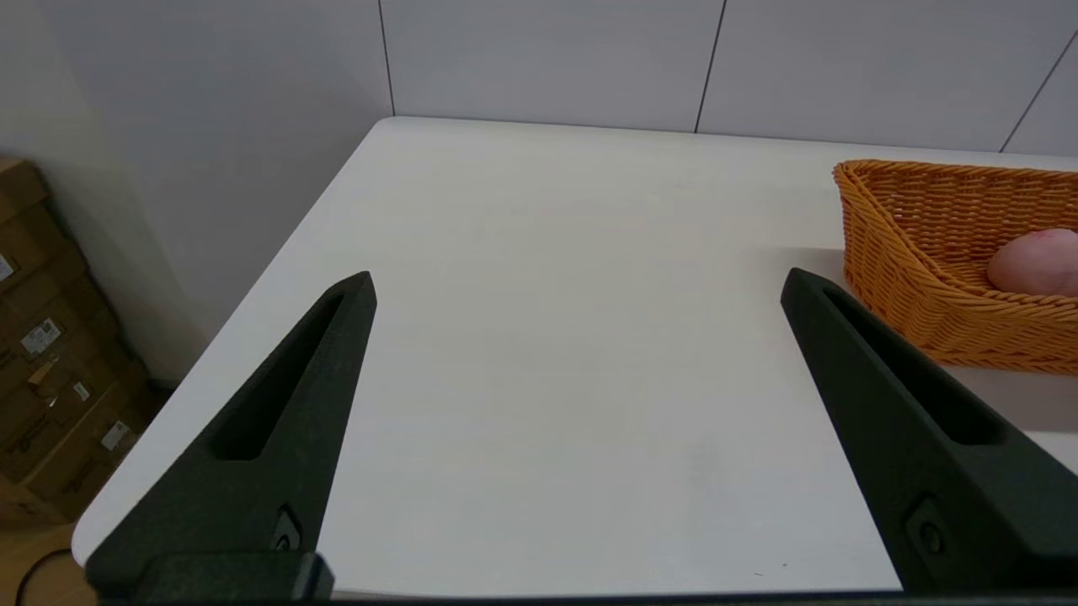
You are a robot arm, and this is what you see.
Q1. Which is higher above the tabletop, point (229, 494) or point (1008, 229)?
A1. point (229, 494)

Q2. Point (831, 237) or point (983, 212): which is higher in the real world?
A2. point (983, 212)

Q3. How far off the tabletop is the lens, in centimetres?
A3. 27.7

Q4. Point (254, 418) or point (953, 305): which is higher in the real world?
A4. point (254, 418)

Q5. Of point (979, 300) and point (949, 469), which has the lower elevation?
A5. point (979, 300)

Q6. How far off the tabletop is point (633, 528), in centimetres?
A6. 0.0

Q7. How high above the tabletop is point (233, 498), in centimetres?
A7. 21.6

